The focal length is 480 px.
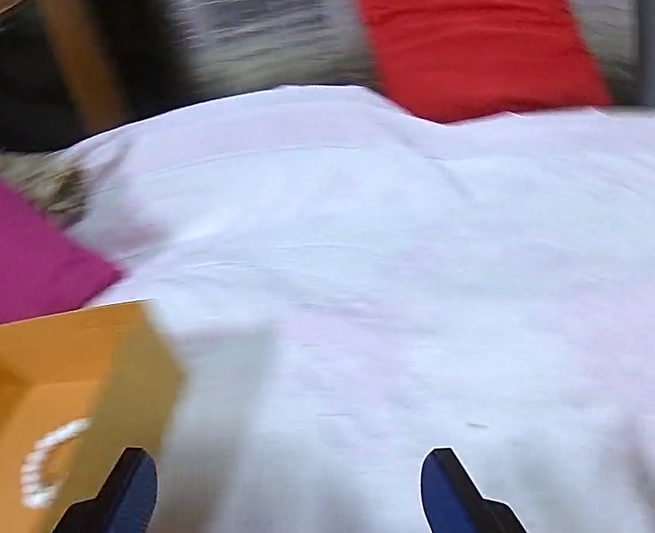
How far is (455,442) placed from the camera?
0.722 feet

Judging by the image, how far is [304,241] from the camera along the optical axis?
0.419 m

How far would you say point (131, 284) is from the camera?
42.8cm

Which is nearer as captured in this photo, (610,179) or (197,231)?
(610,179)

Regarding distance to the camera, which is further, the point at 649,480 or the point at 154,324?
the point at 154,324

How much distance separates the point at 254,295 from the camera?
34.5 cm

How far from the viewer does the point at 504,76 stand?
0.702 metres

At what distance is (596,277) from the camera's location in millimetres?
286

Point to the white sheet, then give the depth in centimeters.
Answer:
[441, 281], 32.0 centimeters

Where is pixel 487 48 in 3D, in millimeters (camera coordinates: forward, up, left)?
(713, 367, -268)

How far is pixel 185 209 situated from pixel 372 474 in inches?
15.93

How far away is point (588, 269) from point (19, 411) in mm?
424

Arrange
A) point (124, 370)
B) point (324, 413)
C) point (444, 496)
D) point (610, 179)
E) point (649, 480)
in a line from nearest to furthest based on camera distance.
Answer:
point (444, 496) → point (649, 480) → point (124, 370) → point (324, 413) → point (610, 179)

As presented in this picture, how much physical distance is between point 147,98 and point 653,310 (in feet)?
3.027

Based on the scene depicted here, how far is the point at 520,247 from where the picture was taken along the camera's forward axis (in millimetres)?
334

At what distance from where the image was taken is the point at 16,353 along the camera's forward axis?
300mm

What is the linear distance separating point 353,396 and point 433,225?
0.182m

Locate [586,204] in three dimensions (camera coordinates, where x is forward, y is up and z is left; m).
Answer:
(0.370, 0.059, -0.222)
